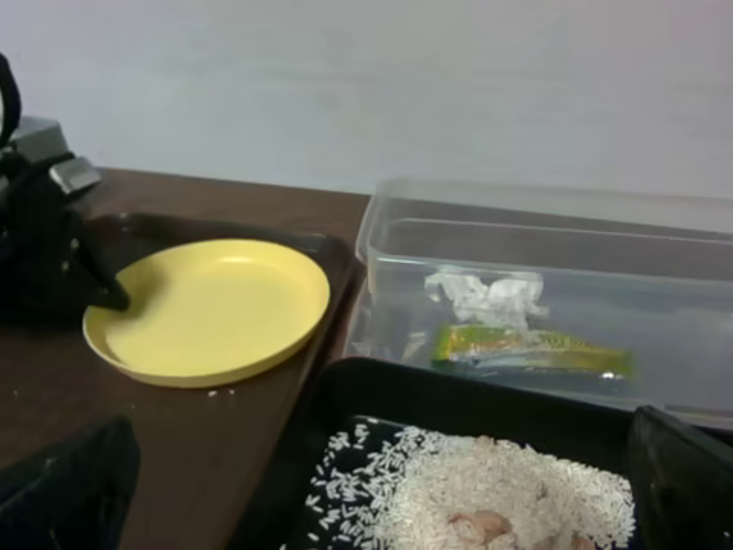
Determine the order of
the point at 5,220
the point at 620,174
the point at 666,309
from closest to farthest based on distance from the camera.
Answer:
1. the point at 5,220
2. the point at 666,309
3. the point at 620,174

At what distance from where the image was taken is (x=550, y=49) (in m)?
0.491

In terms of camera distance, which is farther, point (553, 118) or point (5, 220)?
point (553, 118)

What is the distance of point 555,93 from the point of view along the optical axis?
51.0 centimetres

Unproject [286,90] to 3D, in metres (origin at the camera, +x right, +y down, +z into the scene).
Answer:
(-0.093, -0.214, 0.576)

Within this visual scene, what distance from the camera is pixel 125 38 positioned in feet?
1.933

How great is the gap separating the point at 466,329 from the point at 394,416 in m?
0.087

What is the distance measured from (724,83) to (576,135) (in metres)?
0.138

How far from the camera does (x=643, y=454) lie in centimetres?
8.8

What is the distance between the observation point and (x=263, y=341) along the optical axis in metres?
0.369

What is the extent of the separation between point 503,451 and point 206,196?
46.9 cm

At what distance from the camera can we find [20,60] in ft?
2.087

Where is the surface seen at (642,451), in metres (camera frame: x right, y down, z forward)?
(0.050, 0.032, 0.088)

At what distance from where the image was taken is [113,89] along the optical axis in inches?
24.67

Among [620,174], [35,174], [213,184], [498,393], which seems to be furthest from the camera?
[213,184]

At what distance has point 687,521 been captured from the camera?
0.079m

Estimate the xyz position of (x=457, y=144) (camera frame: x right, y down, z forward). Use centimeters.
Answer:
(10.3, -14.8, 56.1)

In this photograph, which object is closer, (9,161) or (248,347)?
(248,347)

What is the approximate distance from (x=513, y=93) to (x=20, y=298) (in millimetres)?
481

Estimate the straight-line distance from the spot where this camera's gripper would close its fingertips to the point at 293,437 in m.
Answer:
0.190

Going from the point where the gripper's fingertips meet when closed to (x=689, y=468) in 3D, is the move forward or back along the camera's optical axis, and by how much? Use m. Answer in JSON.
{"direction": "back", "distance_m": 0.020}

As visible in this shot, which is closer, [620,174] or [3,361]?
[3,361]

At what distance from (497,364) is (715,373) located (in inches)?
6.32

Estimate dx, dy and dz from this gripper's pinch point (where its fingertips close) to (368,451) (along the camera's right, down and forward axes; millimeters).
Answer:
(1, 69, 195)

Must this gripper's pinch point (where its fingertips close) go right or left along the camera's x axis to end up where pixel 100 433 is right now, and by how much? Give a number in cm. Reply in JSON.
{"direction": "left", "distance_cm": 4.7}

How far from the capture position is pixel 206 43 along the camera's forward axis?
22.42 inches

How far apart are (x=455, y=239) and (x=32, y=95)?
61.8cm
